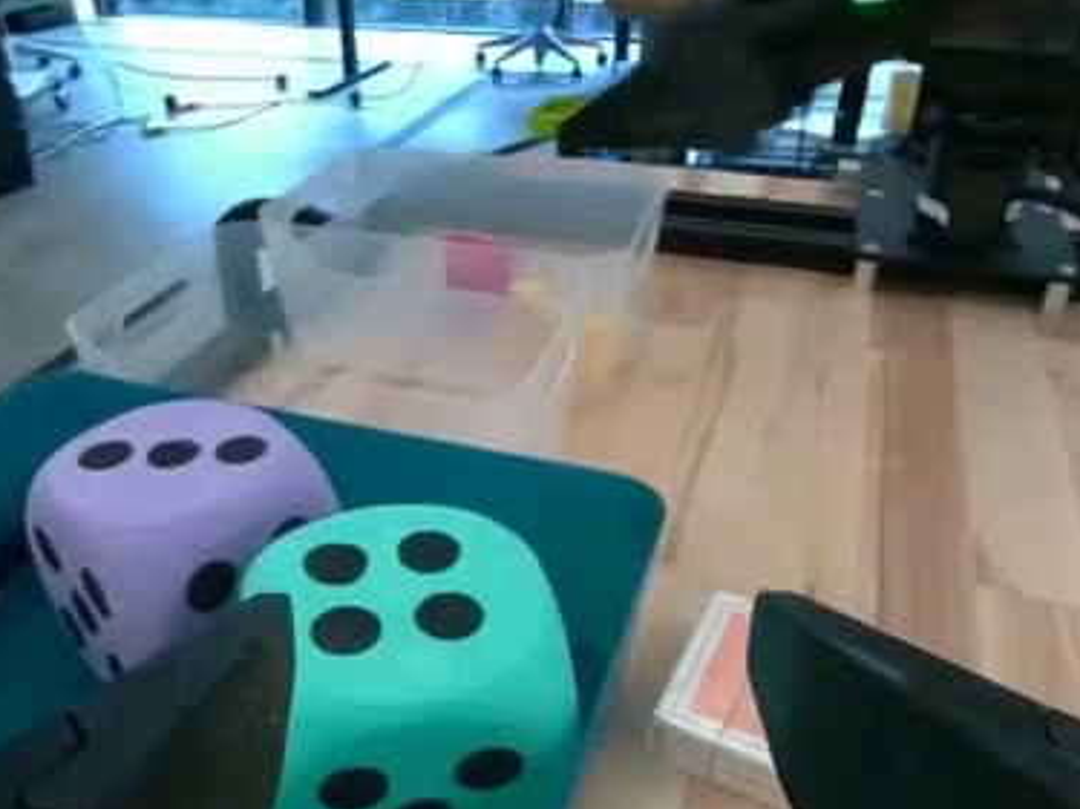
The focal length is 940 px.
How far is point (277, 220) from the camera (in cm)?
49.9
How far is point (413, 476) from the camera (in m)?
0.33
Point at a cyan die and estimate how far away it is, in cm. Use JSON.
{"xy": [401, 698], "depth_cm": 21.2}
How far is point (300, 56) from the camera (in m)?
4.84
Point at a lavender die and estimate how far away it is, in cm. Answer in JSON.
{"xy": [165, 534], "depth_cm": 26.7}
